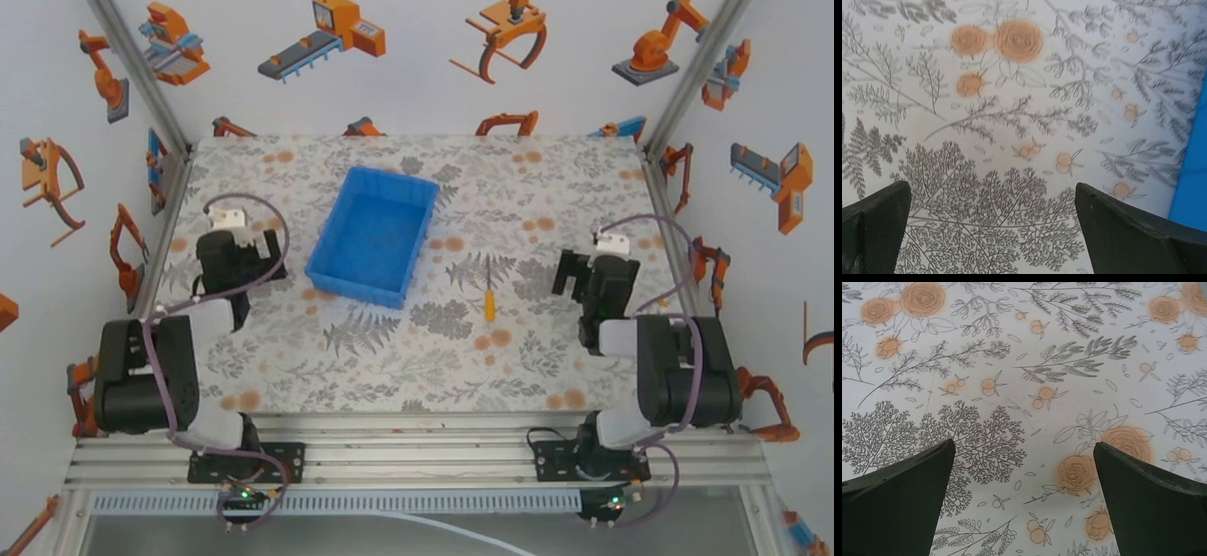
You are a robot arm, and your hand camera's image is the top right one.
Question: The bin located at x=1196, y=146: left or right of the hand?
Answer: right

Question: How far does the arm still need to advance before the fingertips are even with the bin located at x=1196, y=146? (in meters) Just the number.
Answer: 0.049

